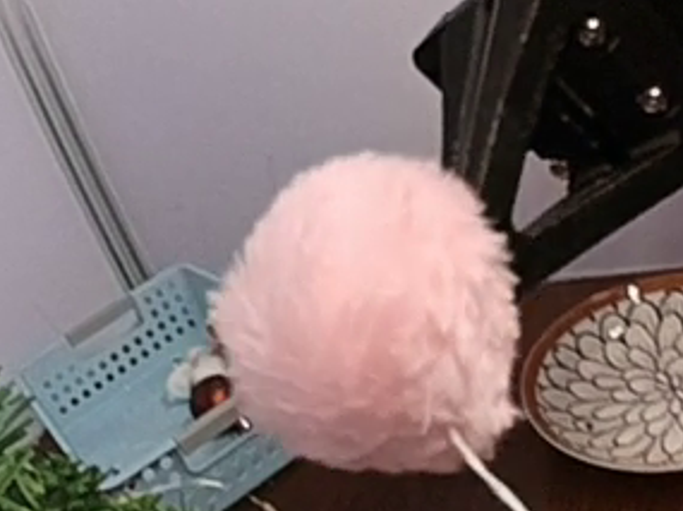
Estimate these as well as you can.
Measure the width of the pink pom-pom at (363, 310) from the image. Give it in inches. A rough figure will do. about 2 inches
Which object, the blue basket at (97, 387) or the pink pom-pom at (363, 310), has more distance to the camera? the blue basket
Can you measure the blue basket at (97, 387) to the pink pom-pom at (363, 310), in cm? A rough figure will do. about 71 centimetres
